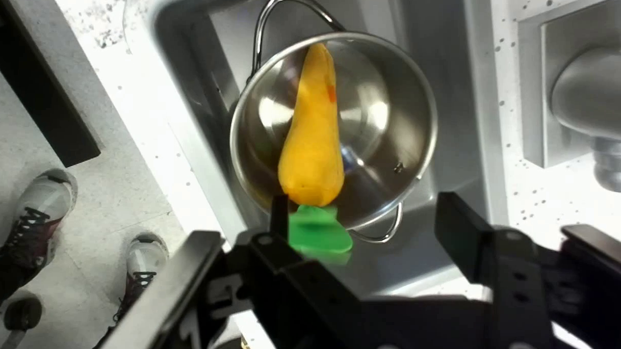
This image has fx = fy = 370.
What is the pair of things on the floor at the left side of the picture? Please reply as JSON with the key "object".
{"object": "shoes"}
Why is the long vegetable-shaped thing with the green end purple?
It isn't purple; it's yellow-orange.
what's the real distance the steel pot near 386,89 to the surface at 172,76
15.0 cm
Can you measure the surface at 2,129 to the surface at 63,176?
14.8 cm
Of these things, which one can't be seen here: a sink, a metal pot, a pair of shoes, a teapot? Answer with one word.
Teapot
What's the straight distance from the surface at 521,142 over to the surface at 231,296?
28.9 cm
